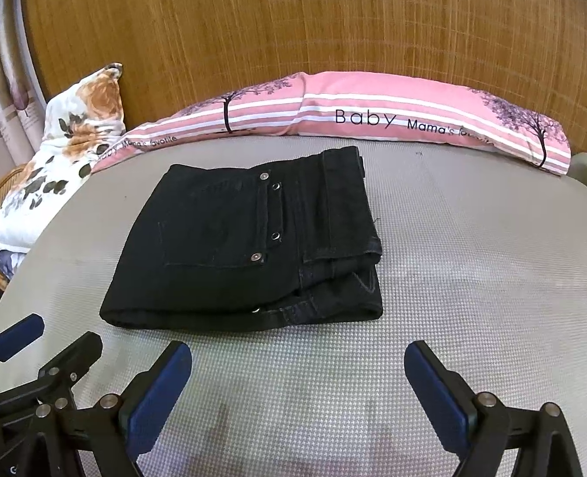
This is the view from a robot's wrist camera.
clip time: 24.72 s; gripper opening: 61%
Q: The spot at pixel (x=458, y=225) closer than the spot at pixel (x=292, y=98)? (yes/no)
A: yes
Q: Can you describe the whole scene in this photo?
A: A folded piece of dark clothing lies on a light grey fabric surface, with a long pink striped cushion behind it and a wooden panel at the back. A white cushion with a brown and orange floral print leans at the left. Black gripper parts with dark blue pads show along the bottom edge.
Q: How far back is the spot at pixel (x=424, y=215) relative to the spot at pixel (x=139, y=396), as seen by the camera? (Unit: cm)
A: 21.6
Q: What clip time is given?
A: The clip time is 24.72 s.
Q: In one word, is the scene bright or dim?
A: Bright
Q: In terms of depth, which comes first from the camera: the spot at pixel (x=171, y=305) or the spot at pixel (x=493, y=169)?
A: spot at pixel (x=171, y=305)
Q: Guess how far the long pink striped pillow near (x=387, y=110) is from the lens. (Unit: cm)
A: 36.9
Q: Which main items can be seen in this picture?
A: Folded dark garment, pink striped cushion, floral cushion, wooden panel, gripper parts
